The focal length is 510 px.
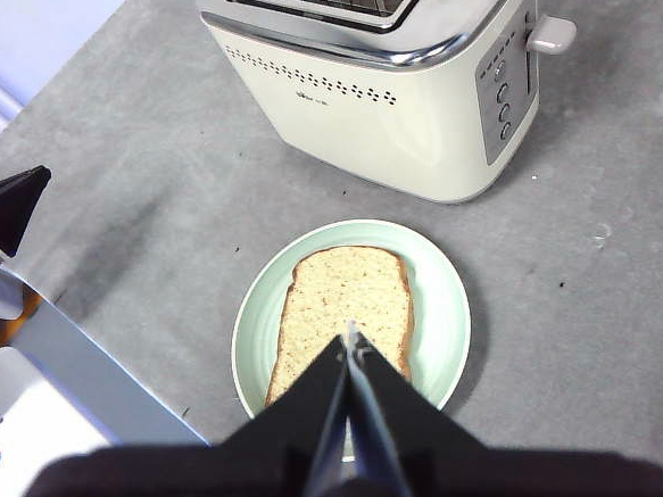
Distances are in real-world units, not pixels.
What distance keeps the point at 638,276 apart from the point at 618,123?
0.484 feet

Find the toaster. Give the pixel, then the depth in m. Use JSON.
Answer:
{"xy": [387, 91], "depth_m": 0.343}

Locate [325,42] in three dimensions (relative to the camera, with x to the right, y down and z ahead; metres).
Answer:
(-0.004, -0.138, 0.344)

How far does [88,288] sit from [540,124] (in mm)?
495

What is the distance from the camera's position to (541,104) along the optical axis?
47.9 centimetres

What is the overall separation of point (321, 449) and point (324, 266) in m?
0.362

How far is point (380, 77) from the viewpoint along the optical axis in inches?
13.16

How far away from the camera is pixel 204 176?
1.940 feet

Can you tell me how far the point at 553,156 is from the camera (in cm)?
45.0

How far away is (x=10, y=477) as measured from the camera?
48.7 centimetres

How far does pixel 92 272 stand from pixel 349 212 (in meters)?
0.300

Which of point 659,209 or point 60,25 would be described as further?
point 60,25

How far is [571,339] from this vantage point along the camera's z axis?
375 millimetres

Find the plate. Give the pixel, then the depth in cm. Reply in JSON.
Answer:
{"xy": [438, 307], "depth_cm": 40.9}

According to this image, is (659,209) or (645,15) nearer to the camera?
(659,209)

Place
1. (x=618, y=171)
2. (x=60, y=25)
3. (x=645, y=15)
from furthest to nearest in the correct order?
(x=60, y=25) > (x=645, y=15) > (x=618, y=171)

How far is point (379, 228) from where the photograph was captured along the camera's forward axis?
45.2cm

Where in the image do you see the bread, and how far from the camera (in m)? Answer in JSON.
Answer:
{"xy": [344, 301], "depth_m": 0.421}

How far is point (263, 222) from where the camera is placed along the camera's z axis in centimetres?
53.0

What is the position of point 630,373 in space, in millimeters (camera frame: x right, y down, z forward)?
(208, 87, 351)
